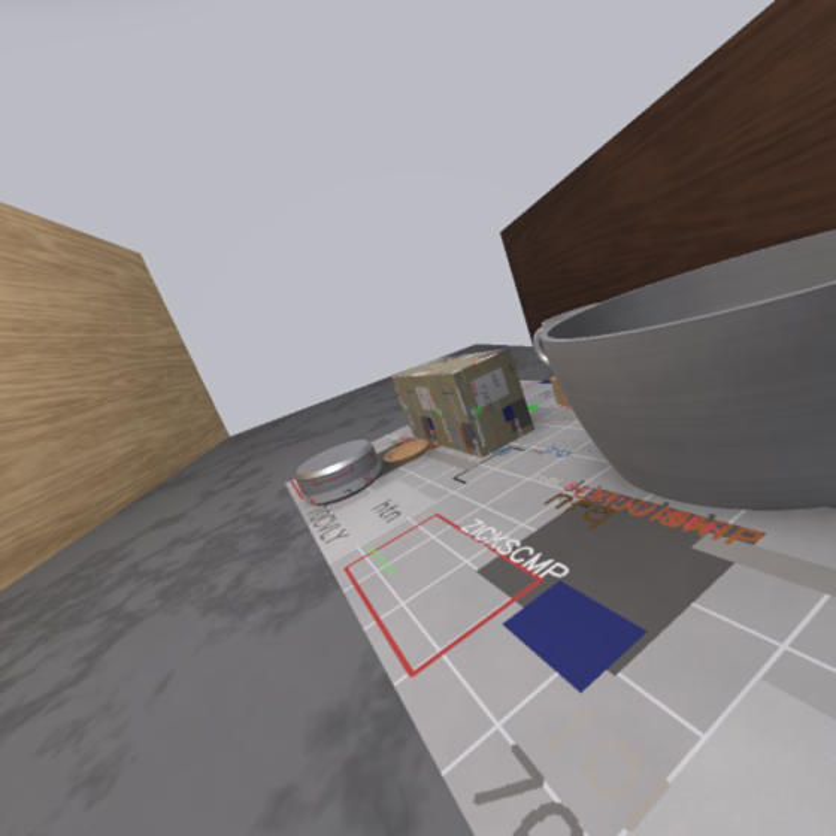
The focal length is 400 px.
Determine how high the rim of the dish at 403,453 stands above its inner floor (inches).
0.2 inches

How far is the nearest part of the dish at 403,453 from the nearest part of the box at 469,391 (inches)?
0.3 inches

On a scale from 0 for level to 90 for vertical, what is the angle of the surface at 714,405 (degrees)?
80 deg

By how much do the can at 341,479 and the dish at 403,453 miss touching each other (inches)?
0.2 inches

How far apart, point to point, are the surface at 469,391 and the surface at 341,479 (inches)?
5.7 inches

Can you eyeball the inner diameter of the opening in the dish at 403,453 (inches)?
1.7 inches

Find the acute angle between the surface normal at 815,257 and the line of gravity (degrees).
86 deg

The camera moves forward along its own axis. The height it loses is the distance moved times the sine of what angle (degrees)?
13 deg

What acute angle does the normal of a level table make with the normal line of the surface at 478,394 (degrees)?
90 deg

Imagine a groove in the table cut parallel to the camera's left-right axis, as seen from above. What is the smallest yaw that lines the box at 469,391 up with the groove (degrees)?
65 deg

